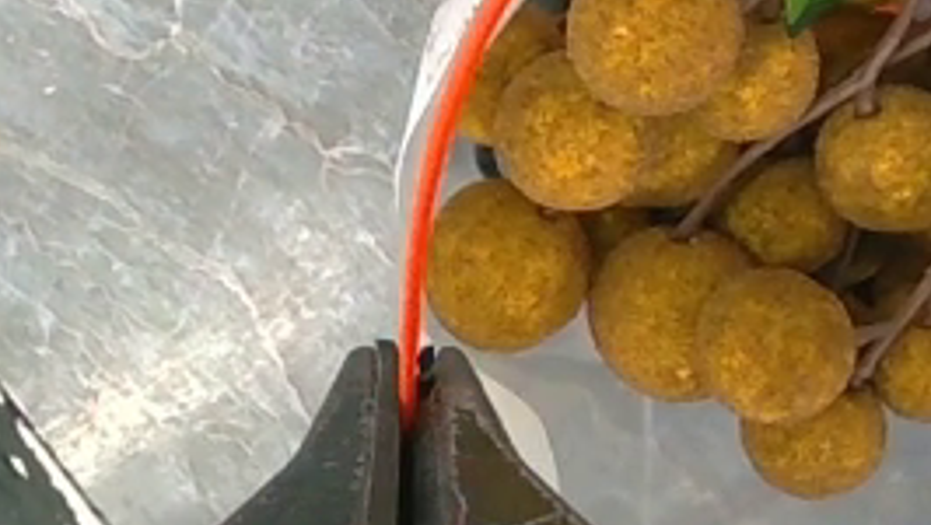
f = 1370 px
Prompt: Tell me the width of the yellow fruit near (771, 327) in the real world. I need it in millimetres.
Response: Just about 20 mm.

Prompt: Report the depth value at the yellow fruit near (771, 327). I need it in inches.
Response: Close to 7.0 in.

